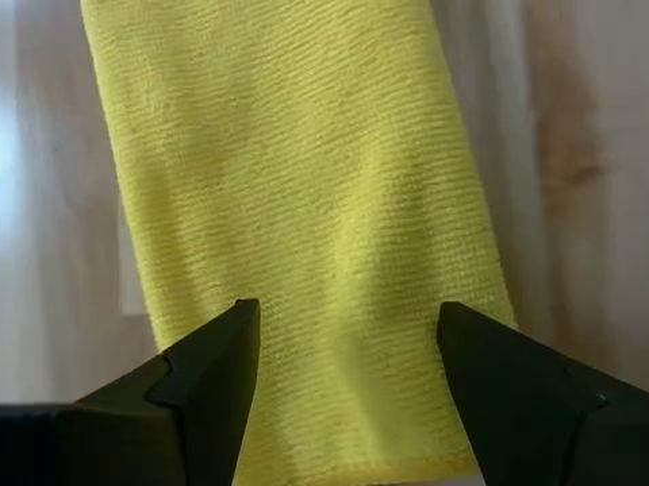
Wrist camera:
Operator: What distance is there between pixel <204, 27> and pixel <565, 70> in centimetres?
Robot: Just about 10 centimeters.
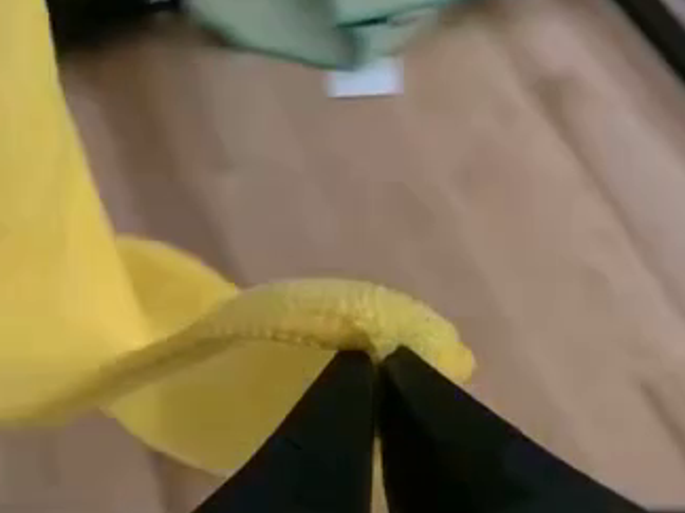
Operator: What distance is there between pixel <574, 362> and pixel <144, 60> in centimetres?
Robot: Just about 37 centimeters.
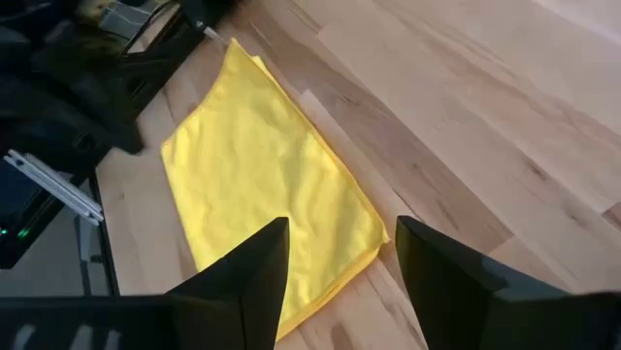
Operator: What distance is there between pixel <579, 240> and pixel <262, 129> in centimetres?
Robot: Just about 29 centimeters.
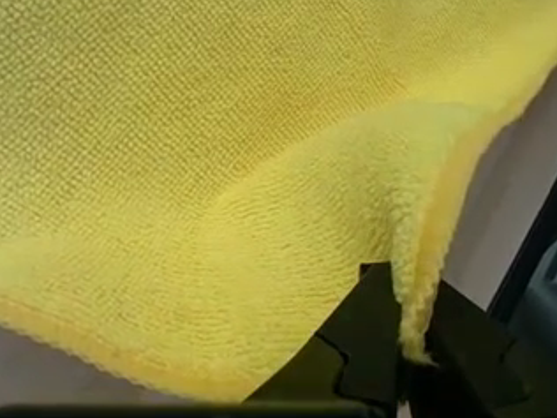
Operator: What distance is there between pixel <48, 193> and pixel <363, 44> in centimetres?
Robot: Just about 11 centimeters.
